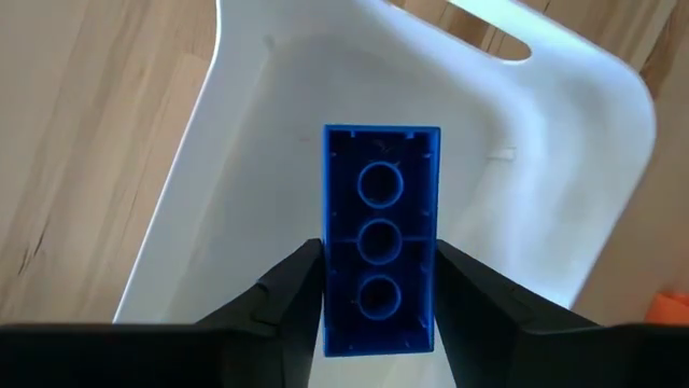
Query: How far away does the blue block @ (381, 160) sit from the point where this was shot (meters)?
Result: 0.097 meters
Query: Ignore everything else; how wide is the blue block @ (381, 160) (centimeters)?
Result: 3.1 centimeters
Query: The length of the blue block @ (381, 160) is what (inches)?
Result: 2.5 inches
